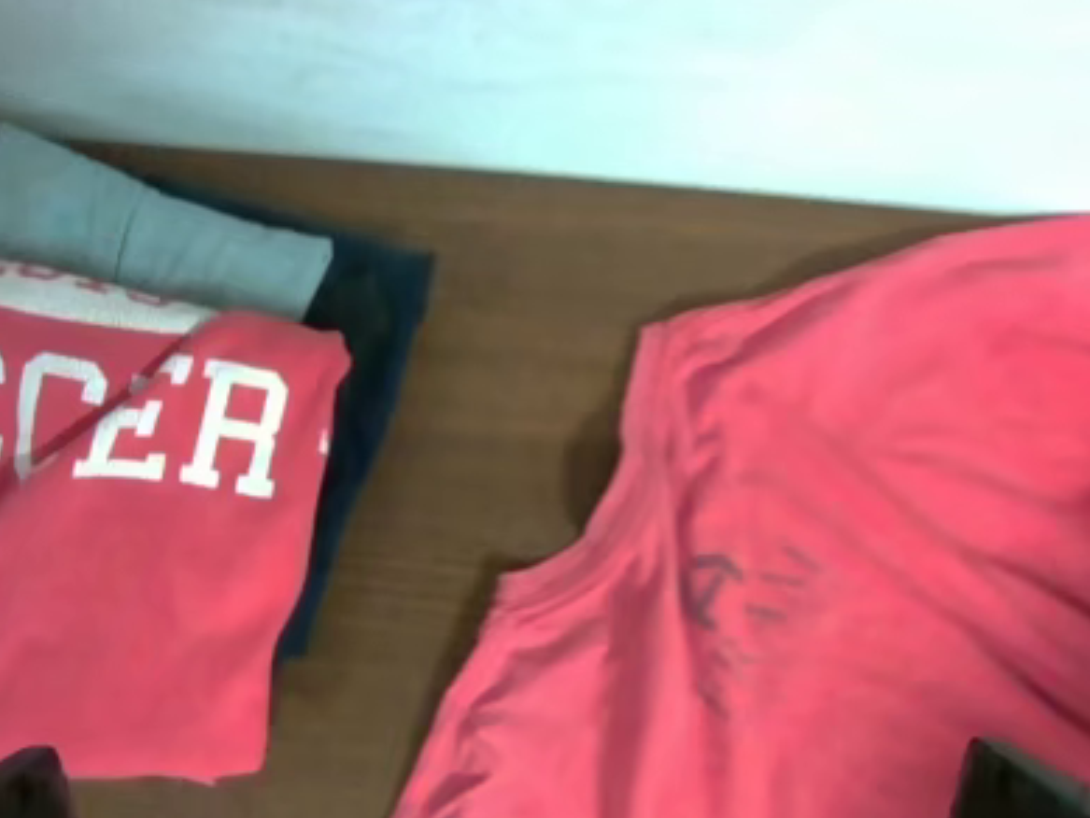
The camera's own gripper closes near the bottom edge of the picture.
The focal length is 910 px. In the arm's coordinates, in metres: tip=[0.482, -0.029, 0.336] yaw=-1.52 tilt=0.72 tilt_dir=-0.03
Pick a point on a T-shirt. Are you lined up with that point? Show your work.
T-shirt: at (23, 581)
Spot straight below the gripper: (467, 728)
Error right in the picture ≈ -0.168 m
Error up in the picture ≈ 0.054 m
Picture right, in the arm's axes = (cos(yaw), sin(yaw)) = (cos(-1.52), sin(-1.52)) = (0.051, -0.999)
Picture up, in the arm's axes = (-sin(yaw), cos(yaw)) = (0.999, 0.051)
Move = error right × picture right + error up × picture up = -0.168 × (0.051, -0.999) + 0.054 × (0.999, 0.051) = (0.045, 0.171) m
Goal = tip + move = (0.482, -0.029) + (0.045, 0.171) = (0.527, 0.142) m
Length of the move = √(0.045² + 0.171²) = 0.177 m
Lined up (within 0.02 m)? 0.177 ≥ 0.02, so no
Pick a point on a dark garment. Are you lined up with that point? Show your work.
Dark garment: at (365, 309)
Spot straight below the gripper: (467, 728)
Error right in the picture ≈ -0.052 m
Error up in the picture ≈ 0.192 m
Picture right, in the arm's axes = (cos(yaw), sin(yaw)) = (cos(-1.52), sin(-1.52)) = (0.051, -0.999)
Picture up, in the arm's axes = (-sin(yaw), cos(yaw)) = (0.999, 0.051)
Move = error right × picture right + error up × picture up = -0.052 × (0.051, -0.999) + 0.192 × (0.999, 0.051) = (0.189, 0.062) m
Goal = tip + move = (0.482, -0.029) + (0.189, 0.062) = (0.671, 0.033) m
Length of the move = √(0.189² + 0.062²) = 0.199 m
Lined up (within 0.02 m)? 0.199 ≥ 0.02, so no
